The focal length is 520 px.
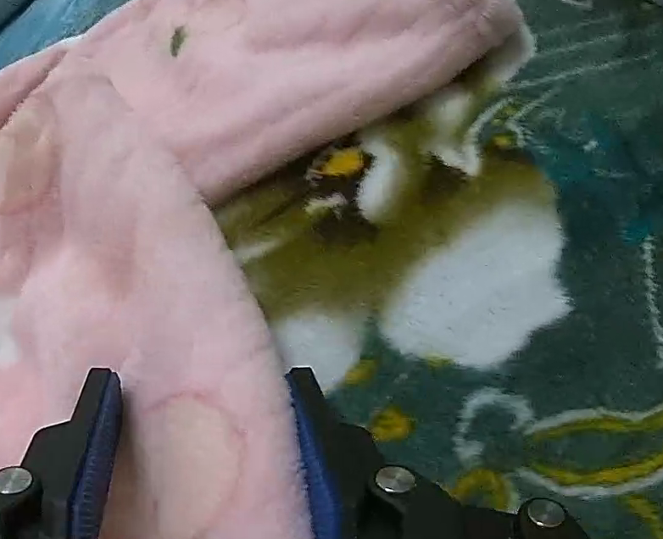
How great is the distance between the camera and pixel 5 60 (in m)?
0.376

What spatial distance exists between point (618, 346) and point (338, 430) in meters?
0.065

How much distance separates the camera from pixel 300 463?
0.332 ft

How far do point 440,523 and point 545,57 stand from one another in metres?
0.144

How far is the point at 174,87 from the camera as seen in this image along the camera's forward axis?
202 millimetres

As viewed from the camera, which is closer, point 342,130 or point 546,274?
point 546,274

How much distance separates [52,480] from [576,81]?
0.171 meters

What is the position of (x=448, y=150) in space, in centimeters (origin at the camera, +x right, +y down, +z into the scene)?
(3.6, -3.4, 15.0)

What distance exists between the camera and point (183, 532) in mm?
97

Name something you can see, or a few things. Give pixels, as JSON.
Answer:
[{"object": "fluffy pink fleece garment", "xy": [44, 277]}]

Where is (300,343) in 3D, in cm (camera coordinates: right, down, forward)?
(-0.8, 1.9, 13.6)

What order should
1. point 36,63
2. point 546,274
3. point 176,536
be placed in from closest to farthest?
point 176,536, point 546,274, point 36,63

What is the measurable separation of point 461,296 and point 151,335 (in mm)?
80

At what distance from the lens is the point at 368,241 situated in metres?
0.144

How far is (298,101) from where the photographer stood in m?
0.166

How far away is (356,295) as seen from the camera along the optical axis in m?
0.137

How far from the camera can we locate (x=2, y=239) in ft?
0.653

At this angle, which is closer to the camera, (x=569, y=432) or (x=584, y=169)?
(x=569, y=432)
